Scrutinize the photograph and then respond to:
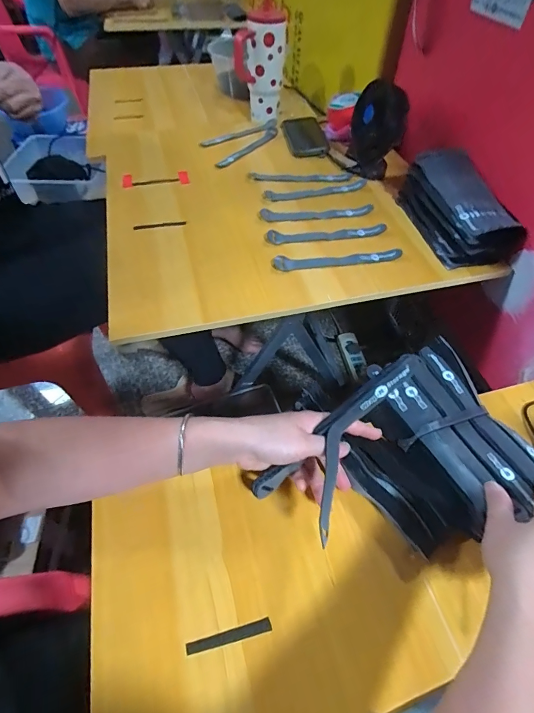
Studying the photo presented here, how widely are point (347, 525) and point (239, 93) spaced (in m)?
1.51

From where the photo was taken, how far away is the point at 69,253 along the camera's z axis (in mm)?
652

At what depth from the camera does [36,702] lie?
0.35 metres

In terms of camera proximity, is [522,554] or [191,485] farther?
[191,485]

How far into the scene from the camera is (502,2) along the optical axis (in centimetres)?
62.7

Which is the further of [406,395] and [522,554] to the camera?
[406,395]

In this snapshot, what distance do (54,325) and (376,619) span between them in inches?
28.14

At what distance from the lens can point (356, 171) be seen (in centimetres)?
78.0

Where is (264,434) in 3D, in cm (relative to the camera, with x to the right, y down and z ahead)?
(-0.2, 7.1, 33.7)

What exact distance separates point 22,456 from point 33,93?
809 mm

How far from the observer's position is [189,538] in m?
0.37

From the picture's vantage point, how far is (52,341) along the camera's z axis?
74.8 cm

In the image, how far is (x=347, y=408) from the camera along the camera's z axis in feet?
1.16

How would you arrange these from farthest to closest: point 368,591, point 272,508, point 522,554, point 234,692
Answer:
point 272,508 > point 368,591 > point 234,692 > point 522,554

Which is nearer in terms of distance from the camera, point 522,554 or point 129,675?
point 522,554

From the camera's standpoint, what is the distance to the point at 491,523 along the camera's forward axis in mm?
306

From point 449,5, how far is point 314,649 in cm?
116.0

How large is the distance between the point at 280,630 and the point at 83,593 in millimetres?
241

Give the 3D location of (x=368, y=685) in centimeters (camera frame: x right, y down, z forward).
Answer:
(8.1, 26.4, 29.9)

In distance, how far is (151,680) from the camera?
306 millimetres

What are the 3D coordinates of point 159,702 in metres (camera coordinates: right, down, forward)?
(-0.086, 0.276, 0.298)

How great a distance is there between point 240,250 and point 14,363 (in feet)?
1.99

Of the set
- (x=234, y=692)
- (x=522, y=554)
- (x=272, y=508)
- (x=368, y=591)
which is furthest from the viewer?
(x=272, y=508)
